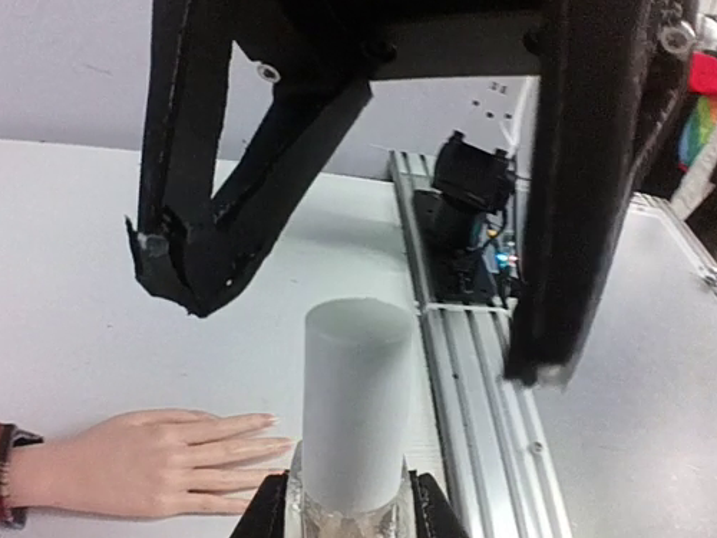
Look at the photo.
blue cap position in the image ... Not in the image.
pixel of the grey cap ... [356, 403]
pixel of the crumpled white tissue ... Not in this picture.
